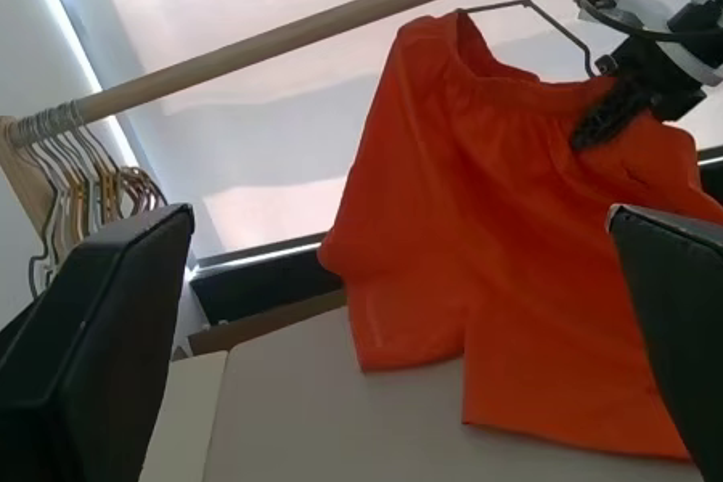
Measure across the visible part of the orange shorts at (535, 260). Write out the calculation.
True size ~ 29.0 cm
Endpoints: (478, 423), (600, 79)
Apparent size = sqrt((600 - 478)**2 + (423 - 79)**2) = 365 px
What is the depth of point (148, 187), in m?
0.787
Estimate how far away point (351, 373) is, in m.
0.604
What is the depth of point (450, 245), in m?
0.581
